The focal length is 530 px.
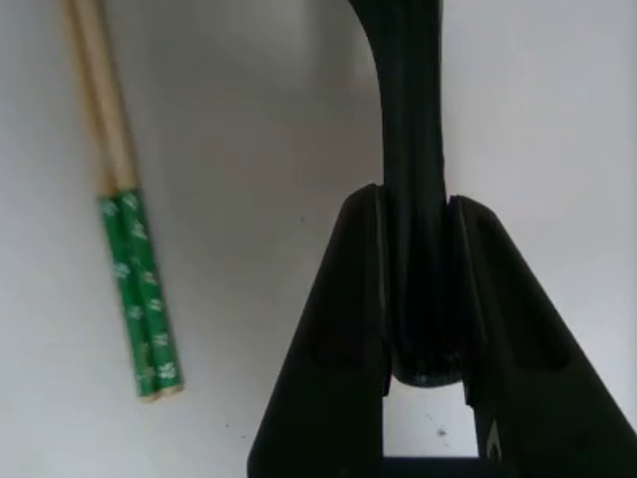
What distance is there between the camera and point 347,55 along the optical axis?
6.86 inches

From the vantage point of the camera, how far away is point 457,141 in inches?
7.04

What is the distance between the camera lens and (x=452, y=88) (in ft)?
0.58

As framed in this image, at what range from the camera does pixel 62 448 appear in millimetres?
195

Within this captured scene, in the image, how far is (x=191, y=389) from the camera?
193mm

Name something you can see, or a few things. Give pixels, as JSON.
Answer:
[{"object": "black spoon", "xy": [405, 128]}]

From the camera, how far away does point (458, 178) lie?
0.18 metres
